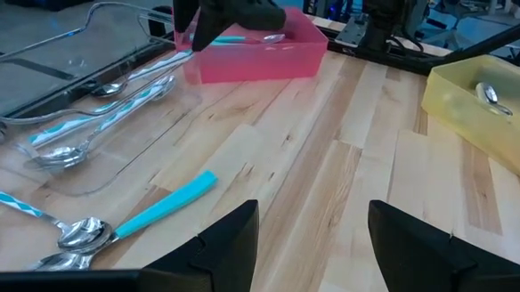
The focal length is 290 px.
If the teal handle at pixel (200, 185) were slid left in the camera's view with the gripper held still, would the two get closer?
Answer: no
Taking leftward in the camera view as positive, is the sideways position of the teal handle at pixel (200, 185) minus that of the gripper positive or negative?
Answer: positive
